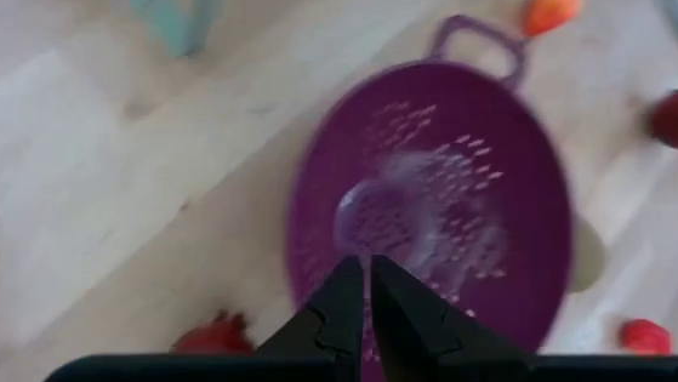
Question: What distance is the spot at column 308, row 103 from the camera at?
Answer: From the lens, the spot at column 308, row 103 is about 0.223 metres away.

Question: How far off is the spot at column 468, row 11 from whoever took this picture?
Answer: Looking through the camera, the spot at column 468, row 11 is about 0.273 metres away.

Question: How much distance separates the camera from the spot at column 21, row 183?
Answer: Relative to the camera, the spot at column 21, row 183 sits at a depth of 0.167 metres.

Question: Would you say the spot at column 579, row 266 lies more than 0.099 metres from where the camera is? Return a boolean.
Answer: True

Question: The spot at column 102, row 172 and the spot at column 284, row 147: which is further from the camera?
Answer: Given the spot at column 102, row 172 and the spot at column 284, row 147, the farther one from the lens is the spot at column 284, row 147.

